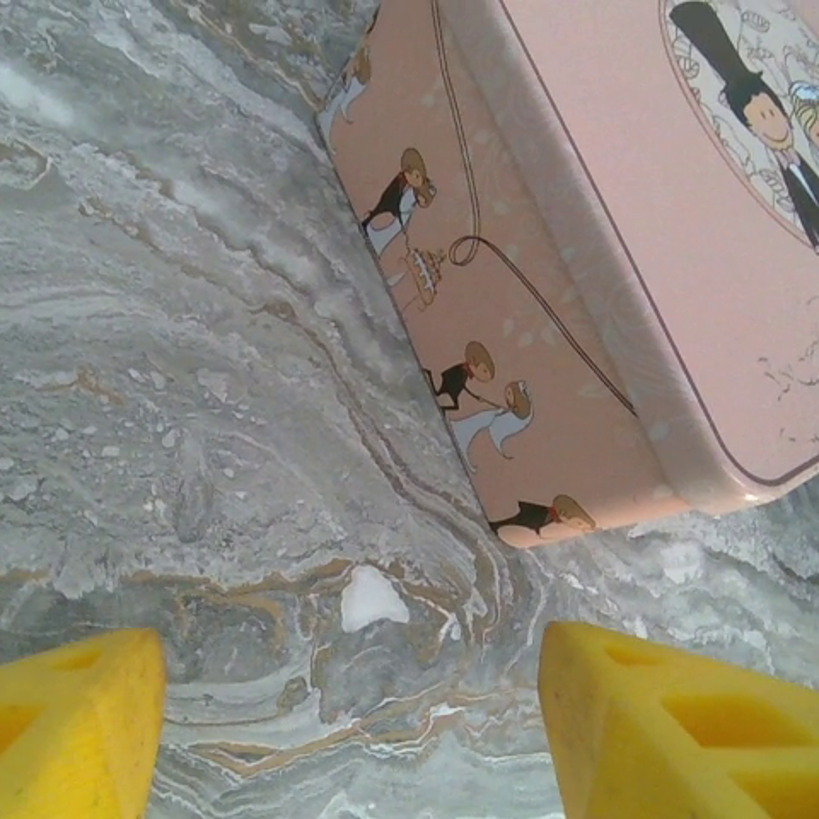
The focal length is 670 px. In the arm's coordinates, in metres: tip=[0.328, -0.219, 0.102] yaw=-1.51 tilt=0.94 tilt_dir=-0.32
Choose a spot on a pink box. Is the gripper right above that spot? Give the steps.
Pink box: pixel (613, 200)
Where the gripper would land: (192, 677)
Offset right in the image ≈ 0.067 m
Offset up in the image ≈ 0.102 m
Image right, in the arm's axes = (cos(yaw), sin(yaw)) = (cos(-1.51), sin(-1.51)) = (0.061, -0.998)
Image up, in the arm's axes = (-sin(yaw), cos(yaw)) = (0.998, 0.061)
Move = offset right × image right + offset up × image up = 0.067 × (0.061, -0.998) + 0.102 × (0.998, 0.061) = (0.106, -0.061) m
Target = tip + move = (0.328, -0.219) + (0.106, -0.061) = (0.434, -0.280) m
Distance to move = √(0.106² + (-0.061)²) = 0.122 m
Lined up (within 0.02 m)? 0.122 ≥ 0.02, so no
